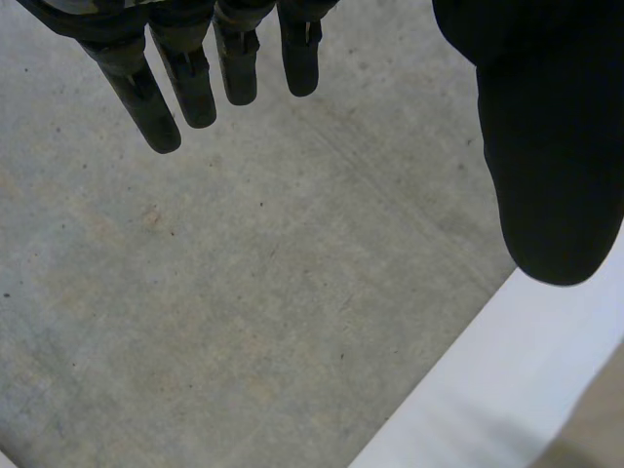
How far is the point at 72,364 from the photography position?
0.478 m

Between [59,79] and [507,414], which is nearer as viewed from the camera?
[507,414]

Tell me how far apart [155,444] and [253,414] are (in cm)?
12.6

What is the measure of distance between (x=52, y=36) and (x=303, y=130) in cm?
36.2

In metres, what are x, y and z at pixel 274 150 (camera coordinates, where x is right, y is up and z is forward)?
(-0.052, 0.118, 0.523)

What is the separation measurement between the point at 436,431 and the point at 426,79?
1.505ft

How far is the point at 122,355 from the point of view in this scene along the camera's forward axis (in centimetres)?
48.3

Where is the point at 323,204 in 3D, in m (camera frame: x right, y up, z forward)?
(0.014, 0.045, 0.521)

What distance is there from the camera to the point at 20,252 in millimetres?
486

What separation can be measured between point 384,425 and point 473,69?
515mm

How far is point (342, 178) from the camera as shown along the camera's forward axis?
1.726ft

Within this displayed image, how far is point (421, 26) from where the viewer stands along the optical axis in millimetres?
556

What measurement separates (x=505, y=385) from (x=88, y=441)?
49.1 cm

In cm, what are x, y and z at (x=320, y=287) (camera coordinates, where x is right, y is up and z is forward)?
(1.0, -6.6, 51.0)

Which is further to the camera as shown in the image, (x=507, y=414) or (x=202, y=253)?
(x=202, y=253)

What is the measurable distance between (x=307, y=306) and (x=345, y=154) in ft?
0.702

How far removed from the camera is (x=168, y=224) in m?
0.502

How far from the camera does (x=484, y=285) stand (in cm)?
52.7

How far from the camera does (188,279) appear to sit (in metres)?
0.498

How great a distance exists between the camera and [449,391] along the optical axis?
1.427 feet
